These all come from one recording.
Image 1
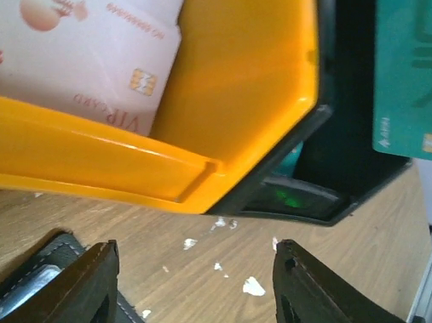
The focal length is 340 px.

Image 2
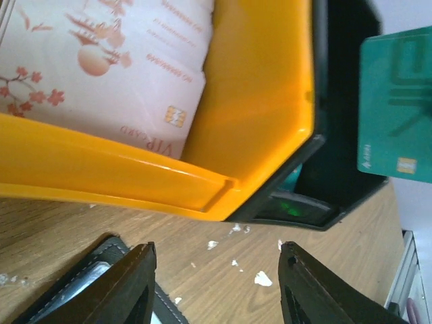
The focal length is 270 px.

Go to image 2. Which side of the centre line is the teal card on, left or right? right
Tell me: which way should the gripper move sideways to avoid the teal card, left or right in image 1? left
